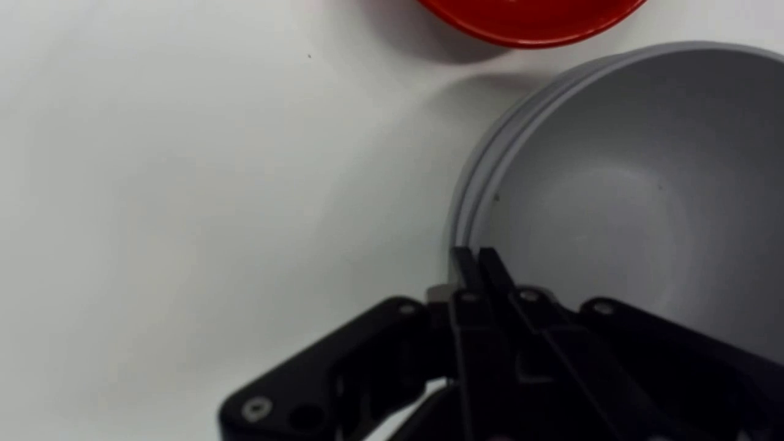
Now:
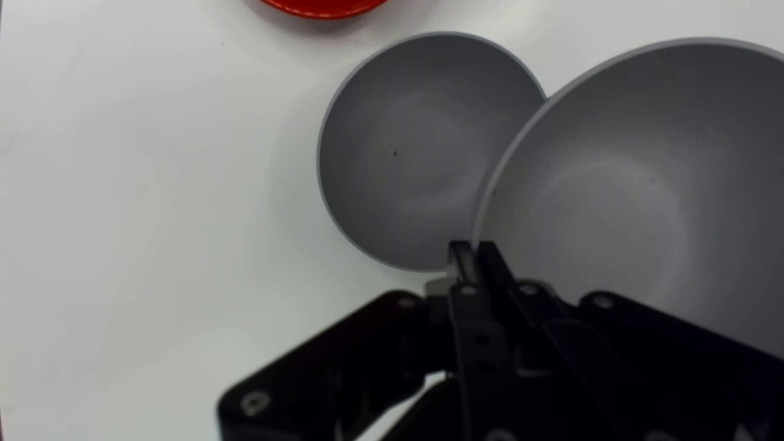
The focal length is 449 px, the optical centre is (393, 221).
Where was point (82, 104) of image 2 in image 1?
[60, 113]
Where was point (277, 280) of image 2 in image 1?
hidden
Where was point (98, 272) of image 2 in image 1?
[39, 378]
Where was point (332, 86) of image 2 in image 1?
[456, 139]
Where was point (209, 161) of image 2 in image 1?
[253, 225]
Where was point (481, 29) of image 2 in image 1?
hidden
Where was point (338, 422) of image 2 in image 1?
on the gripper
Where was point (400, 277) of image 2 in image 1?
hidden
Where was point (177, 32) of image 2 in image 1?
[240, 23]
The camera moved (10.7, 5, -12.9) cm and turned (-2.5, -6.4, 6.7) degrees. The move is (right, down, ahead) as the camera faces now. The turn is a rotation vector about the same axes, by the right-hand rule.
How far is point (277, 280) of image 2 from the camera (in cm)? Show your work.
Same point in image 1: hidden, so can't triangulate
Depth by eye ≈ 41.7 cm
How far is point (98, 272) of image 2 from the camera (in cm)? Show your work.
Same point in image 1: (39, 378)
Lens distortion: small
Corrected for the turn = (39, 378) rotated by (2.5, 6.4, -6.7) degrees = (136, 380)
Disparity in y = 380 − 272 = 108 px
Pixels from centre = 380 − 221 = 159 px
Depth = (focal length × move down − pixels from centre × move ahead) / disparity = (449 × 5 − 159 × (-12.9)) / 108 = (2245 − (-2051.1)) / 108 = 4296.1 / 108 = 39.8 cm
